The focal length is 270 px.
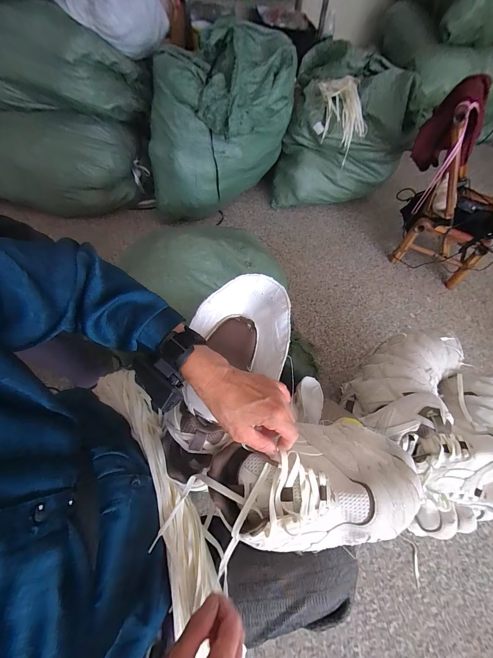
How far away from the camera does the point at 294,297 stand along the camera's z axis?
3.791 feet

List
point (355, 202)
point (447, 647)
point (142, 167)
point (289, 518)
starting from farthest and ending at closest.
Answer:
point (355, 202)
point (142, 167)
point (447, 647)
point (289, 518)

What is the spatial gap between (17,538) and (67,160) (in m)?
1.528

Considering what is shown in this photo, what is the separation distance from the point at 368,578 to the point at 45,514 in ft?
2.800

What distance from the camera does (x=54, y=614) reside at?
20.6 centimetres

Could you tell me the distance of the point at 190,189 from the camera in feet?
4.122

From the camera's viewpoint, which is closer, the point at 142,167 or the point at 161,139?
the point at 161,139

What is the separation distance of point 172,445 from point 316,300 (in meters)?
0.889

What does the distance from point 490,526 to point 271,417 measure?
97.7cm

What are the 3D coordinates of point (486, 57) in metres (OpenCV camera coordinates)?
(1.228, -1.387, 1.365)

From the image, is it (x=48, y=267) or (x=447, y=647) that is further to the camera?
(x=447, y=647)

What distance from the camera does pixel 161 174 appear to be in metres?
1.238

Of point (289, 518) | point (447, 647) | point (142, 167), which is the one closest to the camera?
point (289, 518)

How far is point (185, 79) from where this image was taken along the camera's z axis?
1.014 m

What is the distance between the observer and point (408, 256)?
51.76 inches

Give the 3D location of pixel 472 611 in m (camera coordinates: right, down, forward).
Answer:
(0.578, 0.723, 0.683)

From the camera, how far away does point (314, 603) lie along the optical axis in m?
0.337

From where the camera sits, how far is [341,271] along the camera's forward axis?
123.9cm

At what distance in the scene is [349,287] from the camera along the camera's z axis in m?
1.201

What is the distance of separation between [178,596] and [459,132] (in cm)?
135.6

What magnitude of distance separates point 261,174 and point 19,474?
4.748ft

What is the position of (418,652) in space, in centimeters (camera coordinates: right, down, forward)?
(41.2, 77.6, 63.9)

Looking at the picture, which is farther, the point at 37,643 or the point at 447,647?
the point at 447,647
